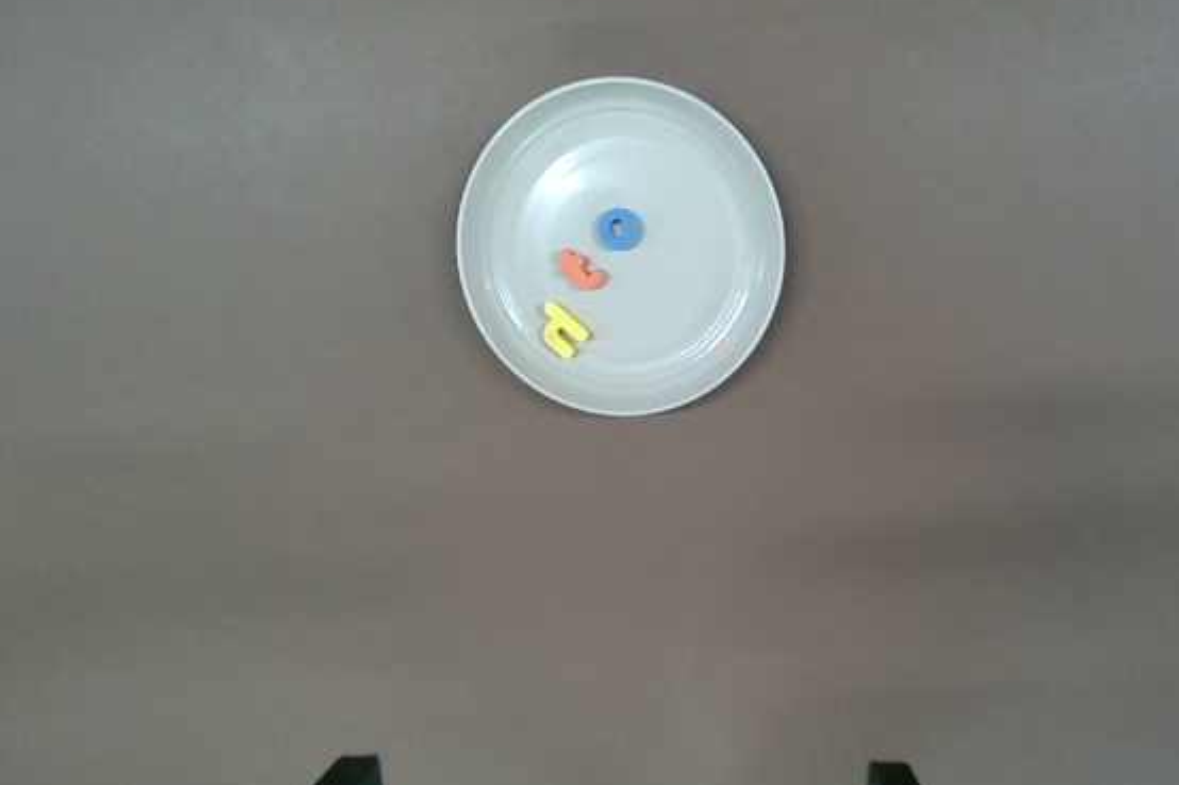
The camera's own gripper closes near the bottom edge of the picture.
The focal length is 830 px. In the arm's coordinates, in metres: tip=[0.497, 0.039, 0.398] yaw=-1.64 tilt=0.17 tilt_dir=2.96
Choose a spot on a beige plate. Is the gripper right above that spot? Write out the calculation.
Beige plate: at (682, 373)
Where the gripper would land: (674, 403)
Offset right in the picture ~ 0.005 m
Offset up in the picture ~ 0.018 m
Picture right, in the arm's axes = (cos(yaw), sin(yaw)) = (cos(-1.64), sin(-1.64)) = (-0.069, -0.998)
Picture up, in the arm's axes = (-sin(yaw), cos(yaw)) = (0.998, -0.069)
Move = offset right * picture right + offset up * picture up = 0.005 * (-0.069, -0.998) + 0.018 * (0.998, -0.069) = (0.018, -0.006) m
New position = tip + move = (0.497, 0.039) + (0.018, -0.006) = (0.515, 0.033) m
Distance to move = sqrt(0.018**2 + (-0.006)**2) = 0.019 m
Lined up (within 0.02 m)? 0.019 < 0.02, so yes
